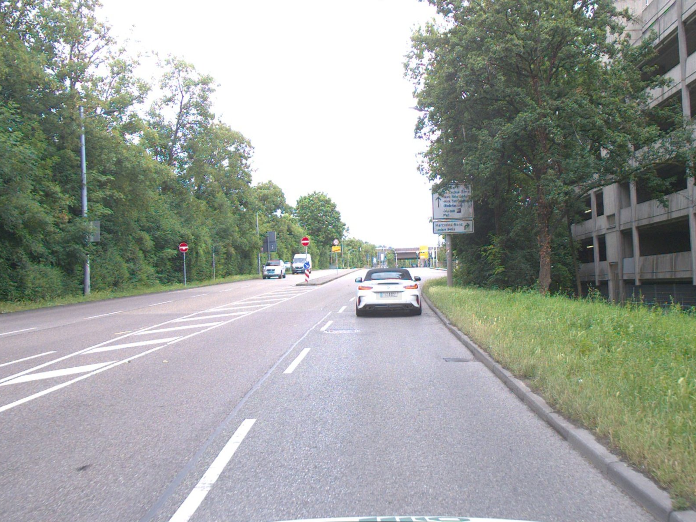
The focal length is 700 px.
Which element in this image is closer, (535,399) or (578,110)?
(535,399)

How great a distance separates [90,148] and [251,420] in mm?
31322

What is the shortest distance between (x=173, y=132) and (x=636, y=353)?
2074 inches

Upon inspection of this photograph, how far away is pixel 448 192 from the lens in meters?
32.7

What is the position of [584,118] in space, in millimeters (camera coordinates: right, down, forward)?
(7883, -4532, 23104)

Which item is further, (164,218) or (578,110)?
(164,218)

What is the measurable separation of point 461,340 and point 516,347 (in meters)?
3.92

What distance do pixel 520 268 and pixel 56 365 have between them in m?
25.8

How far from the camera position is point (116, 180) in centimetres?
3915

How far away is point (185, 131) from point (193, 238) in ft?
40.1

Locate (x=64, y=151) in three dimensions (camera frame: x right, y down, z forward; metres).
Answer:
(-13.89, -5.12, 35.05)

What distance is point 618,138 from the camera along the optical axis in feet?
74.8

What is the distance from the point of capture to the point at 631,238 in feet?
138

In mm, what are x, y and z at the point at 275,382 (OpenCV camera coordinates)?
(-928, 1488, 9089)

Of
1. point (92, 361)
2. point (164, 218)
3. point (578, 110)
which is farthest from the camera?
point (164, 218)

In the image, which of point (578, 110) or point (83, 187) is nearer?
point (578, 110)

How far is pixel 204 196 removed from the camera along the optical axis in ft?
217

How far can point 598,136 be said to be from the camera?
2554 cm

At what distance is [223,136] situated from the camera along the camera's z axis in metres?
64.2

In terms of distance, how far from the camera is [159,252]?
46.2m

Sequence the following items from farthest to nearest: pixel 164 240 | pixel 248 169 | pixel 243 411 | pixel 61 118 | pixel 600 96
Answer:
1. pixel 248 169
2. pixel 164 240
3. pixel 61 118
4. pixel 600 96
5. pixel 243 411

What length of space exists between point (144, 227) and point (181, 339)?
32093mm

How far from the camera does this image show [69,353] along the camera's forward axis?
12.6m
